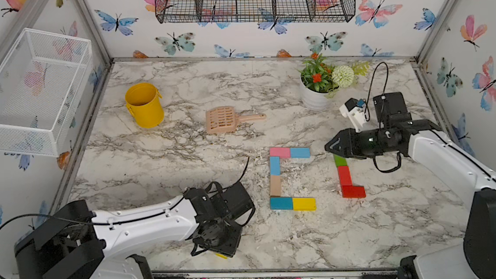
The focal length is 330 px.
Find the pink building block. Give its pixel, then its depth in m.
(274, 152), 0.982 m
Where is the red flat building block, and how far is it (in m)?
(345, 176), 0.937 m
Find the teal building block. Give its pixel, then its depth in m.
(280, 203), 0.890 m
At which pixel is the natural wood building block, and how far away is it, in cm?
(275, 181), 92.5 cm
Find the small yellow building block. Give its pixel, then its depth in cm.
(300, 204), 88.5 cm
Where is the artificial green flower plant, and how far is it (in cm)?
(317, 75), 97.4 cm
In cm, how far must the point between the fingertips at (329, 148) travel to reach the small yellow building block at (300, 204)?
17.2
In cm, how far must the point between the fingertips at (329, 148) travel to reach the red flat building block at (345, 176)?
12.7
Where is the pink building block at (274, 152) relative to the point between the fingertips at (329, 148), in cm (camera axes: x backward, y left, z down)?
-10.8, 13.6, 3.1
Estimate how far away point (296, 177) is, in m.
0.940
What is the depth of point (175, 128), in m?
1.046
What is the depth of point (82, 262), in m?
0.413
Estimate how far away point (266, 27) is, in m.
1.178
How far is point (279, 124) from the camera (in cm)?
105.1
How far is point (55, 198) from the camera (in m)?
0.954
